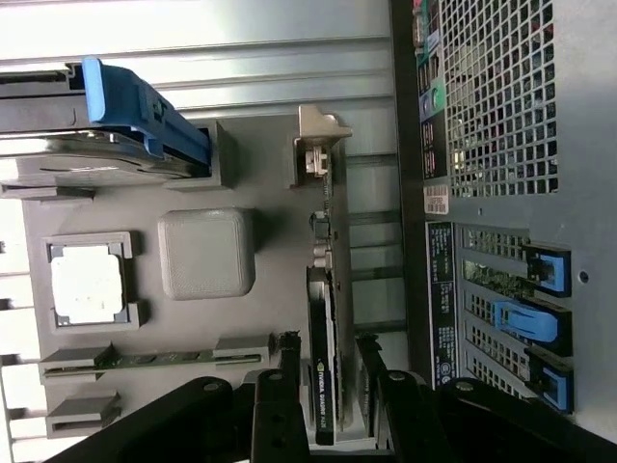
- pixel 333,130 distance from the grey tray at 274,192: 12 centimetres
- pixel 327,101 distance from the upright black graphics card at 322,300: 14 centimetres
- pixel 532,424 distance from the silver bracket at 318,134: 11 centimetres
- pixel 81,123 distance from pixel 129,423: 8 centimetres
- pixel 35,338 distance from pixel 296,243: 20 centimetres
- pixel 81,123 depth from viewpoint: 11 centimetres
